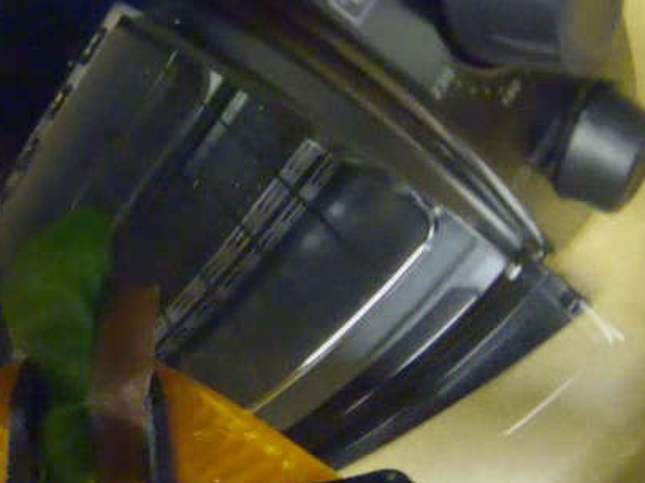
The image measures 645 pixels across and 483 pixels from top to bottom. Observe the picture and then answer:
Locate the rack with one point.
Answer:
[267,219]

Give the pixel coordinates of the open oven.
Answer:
(319, 43)

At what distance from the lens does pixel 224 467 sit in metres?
0.097

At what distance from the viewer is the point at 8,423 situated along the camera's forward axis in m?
0.094

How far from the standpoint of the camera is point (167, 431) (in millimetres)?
106

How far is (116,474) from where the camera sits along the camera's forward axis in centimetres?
10.9

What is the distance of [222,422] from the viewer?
114 millimetres

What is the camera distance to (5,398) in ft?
0.341

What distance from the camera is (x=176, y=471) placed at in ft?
0.304

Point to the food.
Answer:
(64, 314)

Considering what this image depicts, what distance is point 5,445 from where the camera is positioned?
8.8 centimetres
